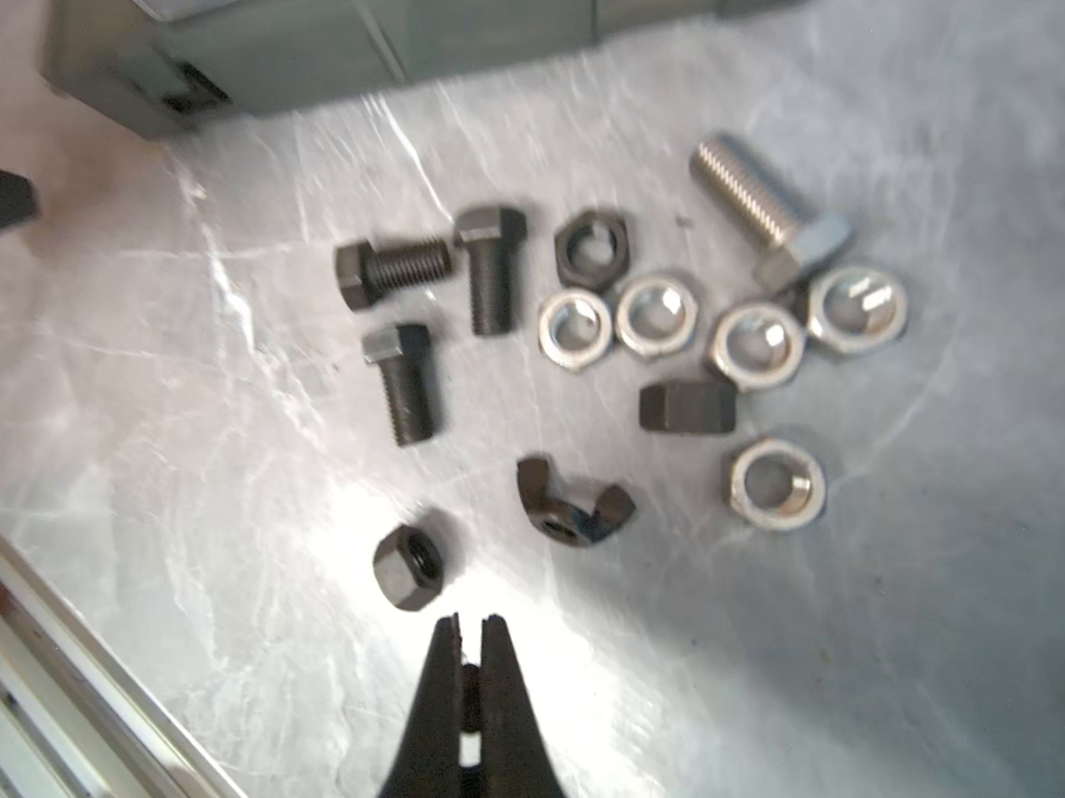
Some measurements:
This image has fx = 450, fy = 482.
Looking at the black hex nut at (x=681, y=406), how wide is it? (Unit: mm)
14 mm, roughly.
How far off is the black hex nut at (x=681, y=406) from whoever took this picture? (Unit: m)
I'd estimate 0.126 m.
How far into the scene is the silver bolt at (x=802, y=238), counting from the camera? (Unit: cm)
It's roughly 12.1 cm from the lens.
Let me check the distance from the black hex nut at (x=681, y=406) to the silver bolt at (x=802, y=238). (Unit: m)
About 0.052 m apart.
